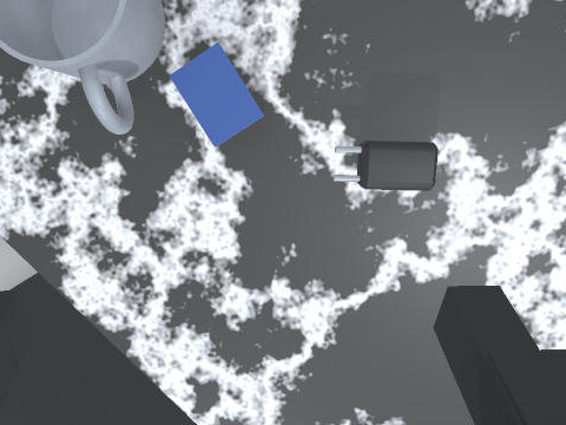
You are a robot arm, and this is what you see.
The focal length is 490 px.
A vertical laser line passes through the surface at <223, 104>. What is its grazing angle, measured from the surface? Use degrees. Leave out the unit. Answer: 90
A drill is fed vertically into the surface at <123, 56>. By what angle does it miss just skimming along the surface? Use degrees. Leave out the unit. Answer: 0
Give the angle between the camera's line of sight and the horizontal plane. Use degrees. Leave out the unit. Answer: 80
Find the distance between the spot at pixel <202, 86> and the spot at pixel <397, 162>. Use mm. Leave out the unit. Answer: 133
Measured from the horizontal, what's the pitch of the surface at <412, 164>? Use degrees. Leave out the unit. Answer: 0
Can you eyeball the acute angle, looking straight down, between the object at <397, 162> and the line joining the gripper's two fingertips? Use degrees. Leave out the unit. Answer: 2
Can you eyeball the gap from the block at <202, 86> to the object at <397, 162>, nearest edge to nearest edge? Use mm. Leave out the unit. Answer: 51
